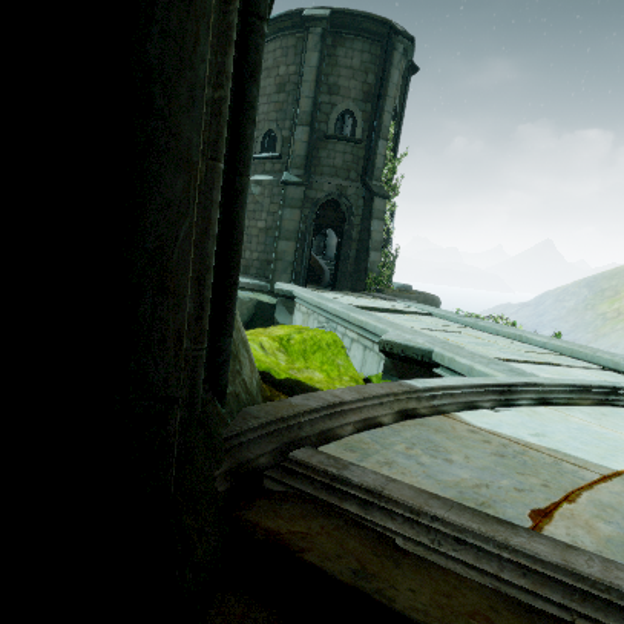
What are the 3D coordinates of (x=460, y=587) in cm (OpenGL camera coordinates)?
(64, -119, -208)

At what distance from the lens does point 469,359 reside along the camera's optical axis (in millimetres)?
6632

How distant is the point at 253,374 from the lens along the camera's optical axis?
3.70 meters

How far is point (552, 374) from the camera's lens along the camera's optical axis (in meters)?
7.73

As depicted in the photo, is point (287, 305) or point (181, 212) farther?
point (287, 305)

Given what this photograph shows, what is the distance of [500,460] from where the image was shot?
3.42m

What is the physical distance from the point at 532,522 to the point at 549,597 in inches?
21.3

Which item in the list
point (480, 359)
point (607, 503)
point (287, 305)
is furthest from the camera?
point (287, 305)

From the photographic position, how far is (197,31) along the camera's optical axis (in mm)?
1732

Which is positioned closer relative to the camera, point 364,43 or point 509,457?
point 509,457

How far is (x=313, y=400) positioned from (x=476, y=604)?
1756 millimetres

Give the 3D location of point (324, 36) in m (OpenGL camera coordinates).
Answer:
(0.29, 9.76, -19.21)

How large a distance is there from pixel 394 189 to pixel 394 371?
52.9 feet

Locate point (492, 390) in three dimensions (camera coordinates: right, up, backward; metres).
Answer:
(1.74, -0.80, -5.02)

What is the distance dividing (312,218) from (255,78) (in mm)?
17494

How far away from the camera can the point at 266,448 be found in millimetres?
2789

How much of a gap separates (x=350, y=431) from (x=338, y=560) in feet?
4.48

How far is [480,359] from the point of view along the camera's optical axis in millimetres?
6749

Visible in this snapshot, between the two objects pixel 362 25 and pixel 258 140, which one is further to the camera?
pixel 258 140

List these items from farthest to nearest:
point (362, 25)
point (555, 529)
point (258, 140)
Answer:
point (258, 140) > point (362, 25) > point (555, 529)

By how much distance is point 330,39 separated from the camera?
19.6m

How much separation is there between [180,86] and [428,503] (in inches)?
85.5

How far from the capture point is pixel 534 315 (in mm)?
70930
